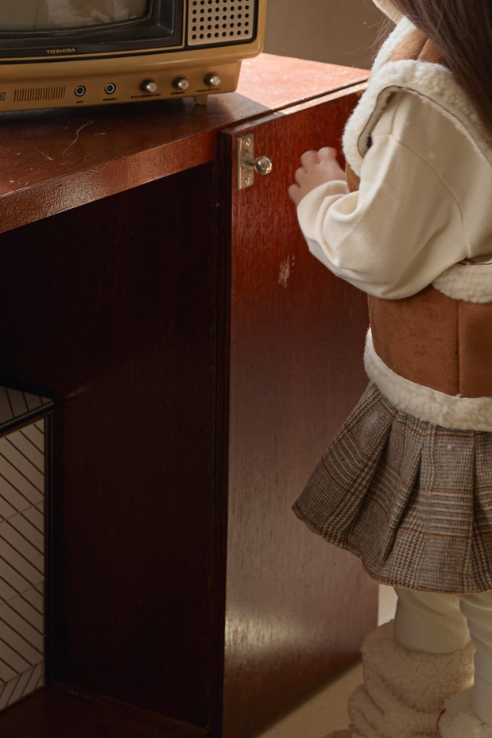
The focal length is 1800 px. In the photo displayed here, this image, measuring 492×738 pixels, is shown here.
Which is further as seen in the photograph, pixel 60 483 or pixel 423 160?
pixel 60 483

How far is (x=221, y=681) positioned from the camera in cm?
181

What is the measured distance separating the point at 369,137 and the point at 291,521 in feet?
1.67

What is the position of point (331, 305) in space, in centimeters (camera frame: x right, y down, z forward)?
(9, -6, 183)

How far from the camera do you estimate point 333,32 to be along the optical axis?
102 inches

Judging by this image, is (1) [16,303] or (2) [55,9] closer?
(2) [55,9]

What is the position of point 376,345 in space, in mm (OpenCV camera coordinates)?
(114, -21, 1574)

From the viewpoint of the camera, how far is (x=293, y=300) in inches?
69.3

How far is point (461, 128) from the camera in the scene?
140 cm

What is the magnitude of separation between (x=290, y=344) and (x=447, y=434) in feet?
1.00

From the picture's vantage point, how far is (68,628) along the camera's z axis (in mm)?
1939

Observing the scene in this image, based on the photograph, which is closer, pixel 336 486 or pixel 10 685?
pixel 336 486

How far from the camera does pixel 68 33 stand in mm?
1538

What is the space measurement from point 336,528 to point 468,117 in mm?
396

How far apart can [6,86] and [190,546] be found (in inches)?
20.2

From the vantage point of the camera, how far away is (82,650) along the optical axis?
6.34 feet

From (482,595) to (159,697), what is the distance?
447 millimetres

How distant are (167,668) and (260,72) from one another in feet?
2.00

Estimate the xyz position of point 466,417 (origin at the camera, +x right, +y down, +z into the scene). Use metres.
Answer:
(0.18, 0.04, 1.49)

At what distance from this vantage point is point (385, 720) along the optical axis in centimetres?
168

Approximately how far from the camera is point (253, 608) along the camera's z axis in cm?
182
